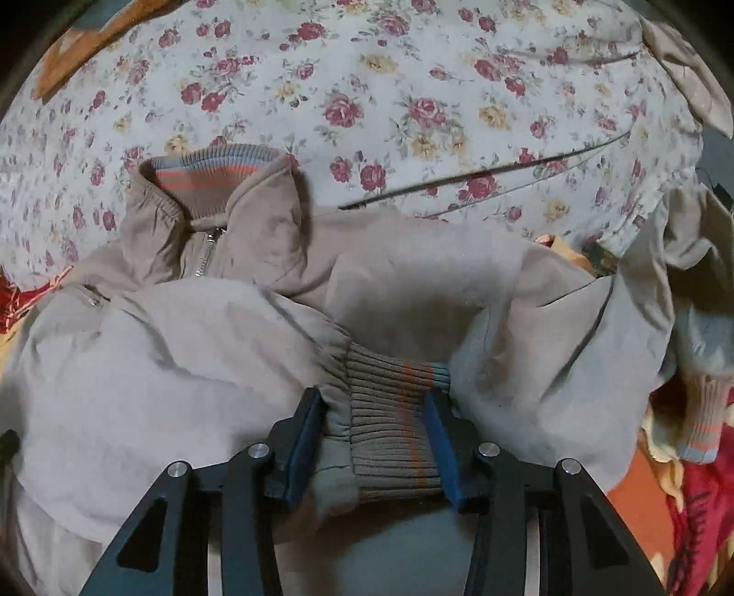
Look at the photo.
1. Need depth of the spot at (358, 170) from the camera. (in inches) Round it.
Depth: 7 in.
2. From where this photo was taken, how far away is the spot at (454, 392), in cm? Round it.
Close to 11 cm.
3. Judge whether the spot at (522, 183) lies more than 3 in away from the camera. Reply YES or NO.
YES
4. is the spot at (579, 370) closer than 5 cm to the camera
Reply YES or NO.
NO
